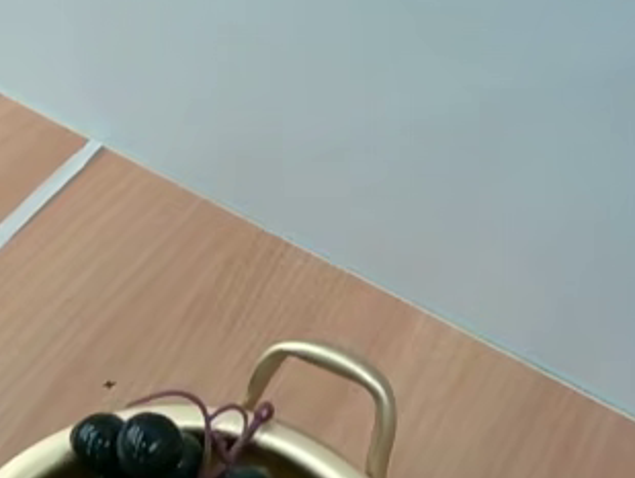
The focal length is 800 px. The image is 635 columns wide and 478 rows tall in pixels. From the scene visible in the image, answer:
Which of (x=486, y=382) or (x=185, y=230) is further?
(x=185, y=230)

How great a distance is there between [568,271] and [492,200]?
4.1 centimetres

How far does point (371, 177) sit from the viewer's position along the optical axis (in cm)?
34.4

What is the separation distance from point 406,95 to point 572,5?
71 mm

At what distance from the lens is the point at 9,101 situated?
0.47 meters

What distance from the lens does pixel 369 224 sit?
36.6 centimetres

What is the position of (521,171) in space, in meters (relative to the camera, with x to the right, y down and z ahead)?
(0.072, -0.023, 0.299)

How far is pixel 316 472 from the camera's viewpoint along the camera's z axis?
247 mm

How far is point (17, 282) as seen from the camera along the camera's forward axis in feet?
1.24

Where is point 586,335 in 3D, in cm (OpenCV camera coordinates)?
(11.0, 4.0, 33.8)

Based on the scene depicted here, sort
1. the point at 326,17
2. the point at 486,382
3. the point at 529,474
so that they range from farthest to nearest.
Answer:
the point at 486,382 > the point at 529,474 > the point at 326,17

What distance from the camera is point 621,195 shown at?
284mm

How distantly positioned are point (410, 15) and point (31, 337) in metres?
0.22

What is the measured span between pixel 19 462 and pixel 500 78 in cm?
20.3

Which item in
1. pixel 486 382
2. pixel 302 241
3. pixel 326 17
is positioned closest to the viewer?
pixel 326 17

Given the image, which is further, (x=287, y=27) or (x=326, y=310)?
(x=326, y=310)

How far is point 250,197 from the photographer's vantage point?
1.321ft

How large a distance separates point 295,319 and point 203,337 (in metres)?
0.04

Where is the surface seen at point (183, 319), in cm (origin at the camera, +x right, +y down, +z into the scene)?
(-6.4, 3.8, 37.2)

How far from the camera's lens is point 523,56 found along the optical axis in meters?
0.27

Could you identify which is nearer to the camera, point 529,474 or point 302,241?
point 529,474

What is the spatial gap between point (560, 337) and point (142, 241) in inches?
8.00

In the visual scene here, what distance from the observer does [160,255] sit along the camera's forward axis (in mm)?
396
